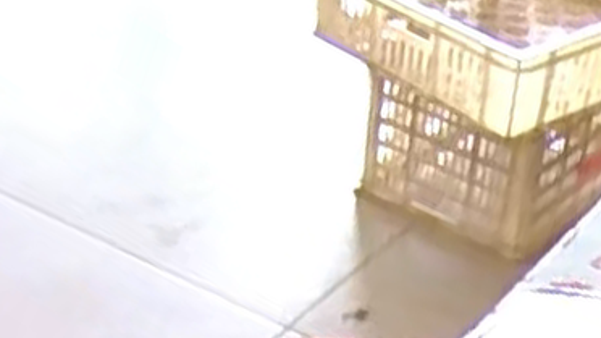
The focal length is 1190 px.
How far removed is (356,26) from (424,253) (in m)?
0.324

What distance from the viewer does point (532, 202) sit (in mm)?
1608

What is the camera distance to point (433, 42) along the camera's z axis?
59.83 inches

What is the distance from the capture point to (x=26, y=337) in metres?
1.463

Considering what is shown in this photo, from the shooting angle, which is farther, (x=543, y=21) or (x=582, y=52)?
(x=543, y=21)

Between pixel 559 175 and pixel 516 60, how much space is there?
303mm

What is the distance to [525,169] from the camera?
1556 mm

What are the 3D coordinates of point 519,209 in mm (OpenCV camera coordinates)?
(296, 55, 1600)

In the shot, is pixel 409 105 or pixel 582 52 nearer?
pixel 582 52

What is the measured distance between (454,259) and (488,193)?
0.380 ft

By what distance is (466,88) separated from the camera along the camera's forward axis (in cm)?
150.1

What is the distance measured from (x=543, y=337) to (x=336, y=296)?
0.802 metres

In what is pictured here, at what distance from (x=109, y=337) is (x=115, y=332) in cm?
2.3

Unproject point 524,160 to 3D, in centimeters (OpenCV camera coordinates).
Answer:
(29.2, -1.0, 154.7)

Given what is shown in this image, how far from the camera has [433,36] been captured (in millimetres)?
1515

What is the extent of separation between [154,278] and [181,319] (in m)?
0.090

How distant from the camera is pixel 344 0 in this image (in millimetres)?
1652

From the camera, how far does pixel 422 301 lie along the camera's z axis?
154.9 cm

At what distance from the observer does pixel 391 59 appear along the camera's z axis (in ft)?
5.330

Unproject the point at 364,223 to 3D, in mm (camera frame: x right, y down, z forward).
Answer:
(91, 78, 1685)
